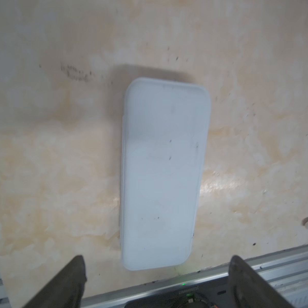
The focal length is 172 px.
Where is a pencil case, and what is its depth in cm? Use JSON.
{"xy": [164, 173], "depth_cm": 18.6}
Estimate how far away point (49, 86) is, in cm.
17.0
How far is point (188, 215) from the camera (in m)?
0.207
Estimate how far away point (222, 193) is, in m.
0.243
